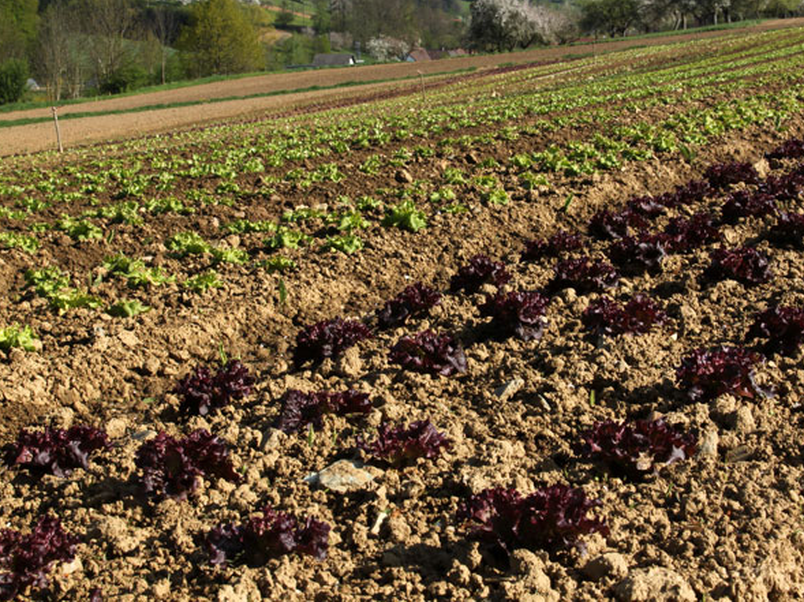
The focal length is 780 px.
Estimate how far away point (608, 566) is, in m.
3.70
